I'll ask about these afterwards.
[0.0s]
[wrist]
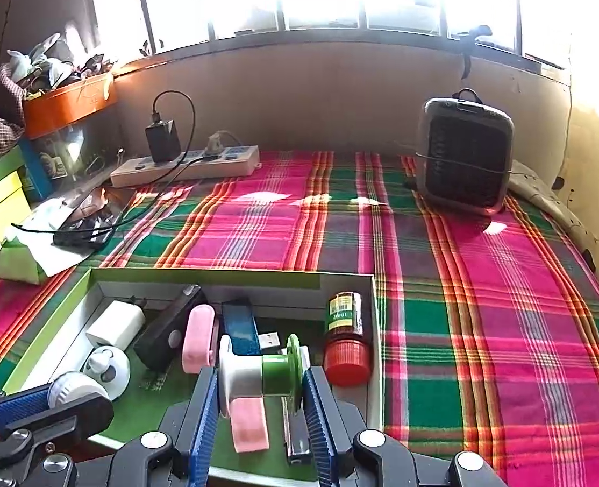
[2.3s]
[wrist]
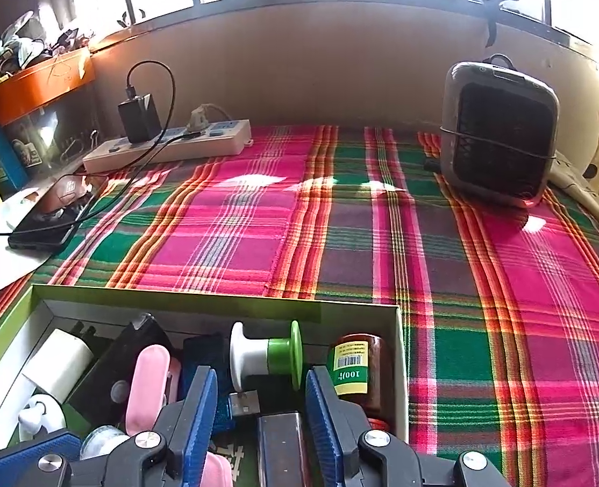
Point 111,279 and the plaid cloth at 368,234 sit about 20.6 centimeters from each other.
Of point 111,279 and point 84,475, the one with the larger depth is point 111,279.
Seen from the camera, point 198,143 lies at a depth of 39.6 centimeters.
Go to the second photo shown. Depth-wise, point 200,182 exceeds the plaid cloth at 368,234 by 8.7 centimeters.
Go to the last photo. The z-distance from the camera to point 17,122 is 41.6 centimeters.
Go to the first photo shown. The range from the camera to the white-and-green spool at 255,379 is 11.2 centimeters.
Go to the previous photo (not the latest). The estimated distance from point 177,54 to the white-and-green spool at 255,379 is 66.5 centimeters.
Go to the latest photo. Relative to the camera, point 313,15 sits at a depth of 41.2 centimeters.
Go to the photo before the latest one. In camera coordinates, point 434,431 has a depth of 16.3 centimeters.
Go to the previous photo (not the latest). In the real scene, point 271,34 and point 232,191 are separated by 32.0 centimeters, point to point.
